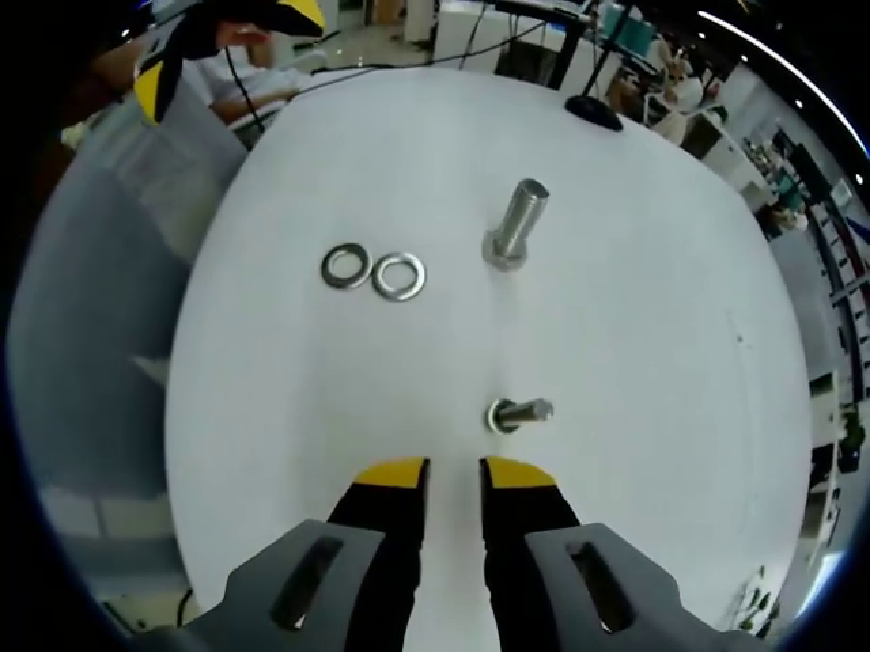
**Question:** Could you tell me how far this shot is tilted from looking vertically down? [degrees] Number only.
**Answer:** 21

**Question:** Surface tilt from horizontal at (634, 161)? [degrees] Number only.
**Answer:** 0

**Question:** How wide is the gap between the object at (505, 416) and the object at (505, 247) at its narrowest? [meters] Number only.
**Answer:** 0.086

